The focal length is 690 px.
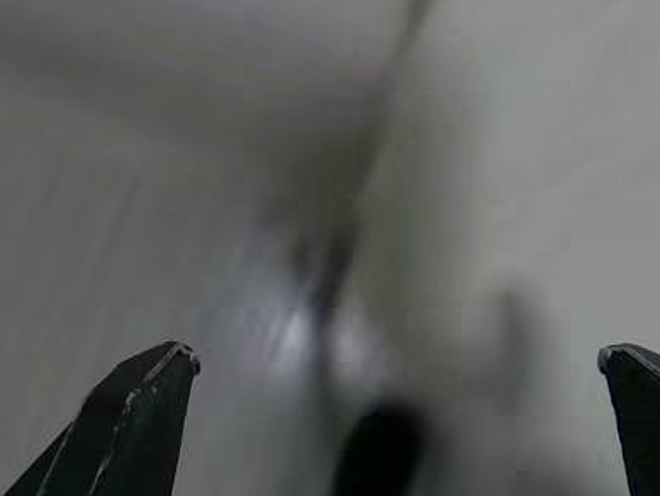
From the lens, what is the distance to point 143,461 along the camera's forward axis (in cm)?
8.6

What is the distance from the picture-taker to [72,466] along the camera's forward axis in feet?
0.249

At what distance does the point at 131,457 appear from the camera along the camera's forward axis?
0.082 m

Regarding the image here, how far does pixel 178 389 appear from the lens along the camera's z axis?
103 mm
